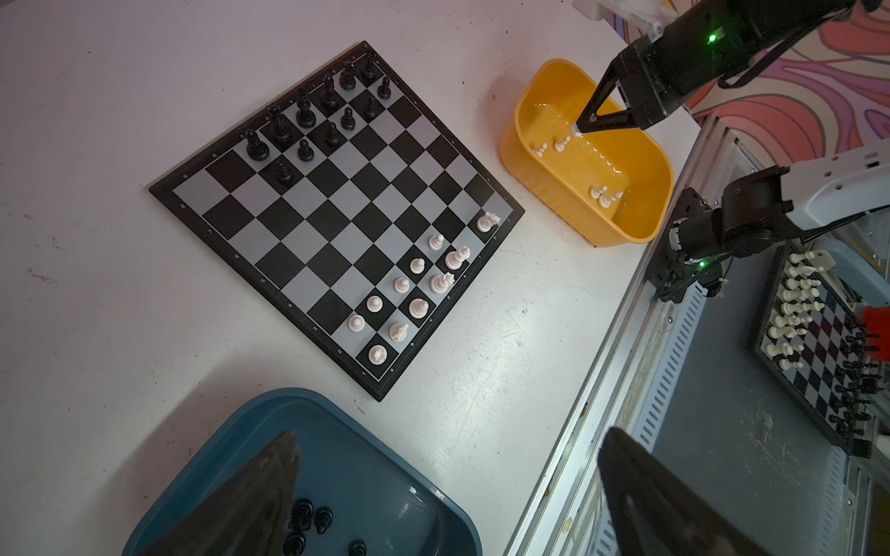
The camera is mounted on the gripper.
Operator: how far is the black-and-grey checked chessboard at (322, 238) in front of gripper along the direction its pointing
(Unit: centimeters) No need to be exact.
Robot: 24
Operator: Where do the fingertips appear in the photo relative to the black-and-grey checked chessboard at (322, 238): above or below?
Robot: below
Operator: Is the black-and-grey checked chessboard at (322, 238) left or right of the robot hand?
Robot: left
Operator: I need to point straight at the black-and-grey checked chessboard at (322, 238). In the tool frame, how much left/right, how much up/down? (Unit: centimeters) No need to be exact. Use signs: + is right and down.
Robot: (-12, 3)
